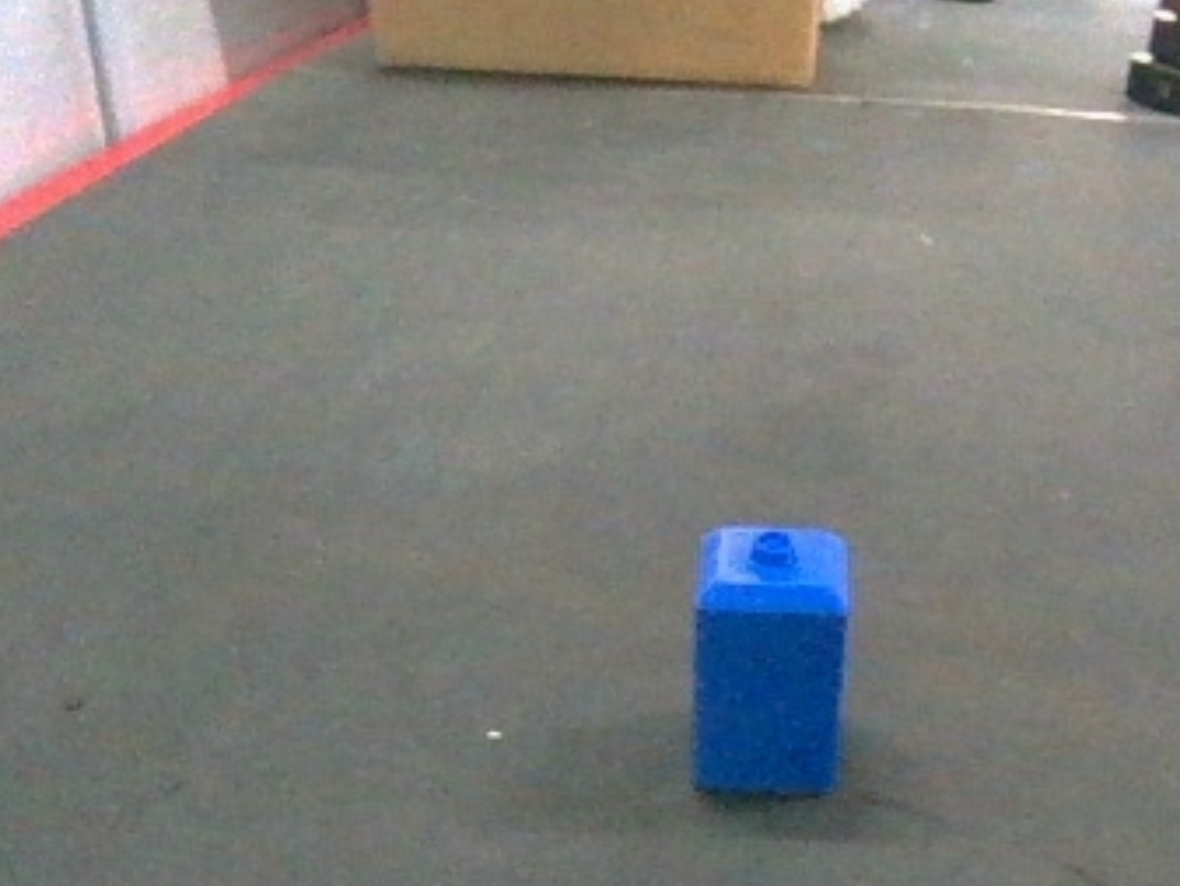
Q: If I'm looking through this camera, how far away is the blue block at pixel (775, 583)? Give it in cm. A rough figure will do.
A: 42
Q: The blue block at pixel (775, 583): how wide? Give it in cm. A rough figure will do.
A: 4
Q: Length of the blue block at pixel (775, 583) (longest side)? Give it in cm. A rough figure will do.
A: 8
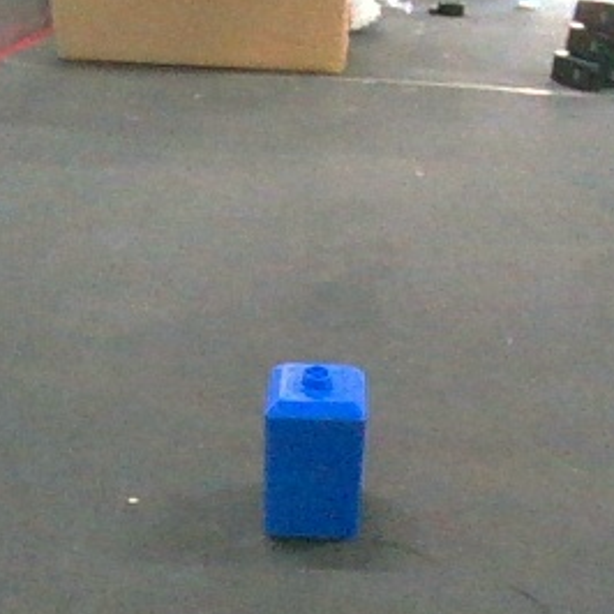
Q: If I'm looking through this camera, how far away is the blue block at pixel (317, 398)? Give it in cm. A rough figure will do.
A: 42
